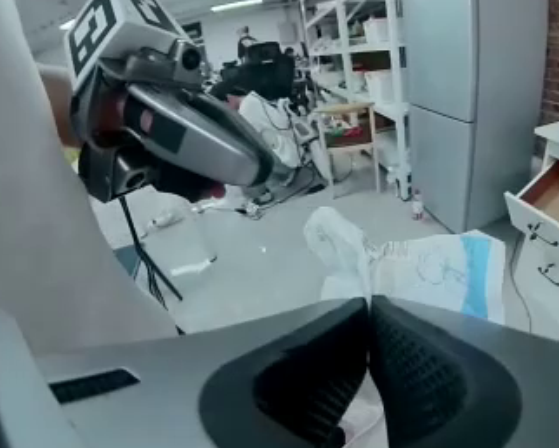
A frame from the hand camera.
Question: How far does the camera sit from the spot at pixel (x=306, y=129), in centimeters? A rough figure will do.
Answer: Maybe 205cm.

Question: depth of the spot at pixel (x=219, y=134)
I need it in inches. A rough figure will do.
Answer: I'd estimate 7in.

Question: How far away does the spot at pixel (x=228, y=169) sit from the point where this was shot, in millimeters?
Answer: Roughly 187mm.

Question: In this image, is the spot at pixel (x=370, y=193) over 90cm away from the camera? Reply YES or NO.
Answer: YES.

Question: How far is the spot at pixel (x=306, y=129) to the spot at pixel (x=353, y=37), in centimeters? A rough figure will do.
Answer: Just about 133cm.

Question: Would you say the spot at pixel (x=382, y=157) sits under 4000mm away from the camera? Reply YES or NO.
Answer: YES.

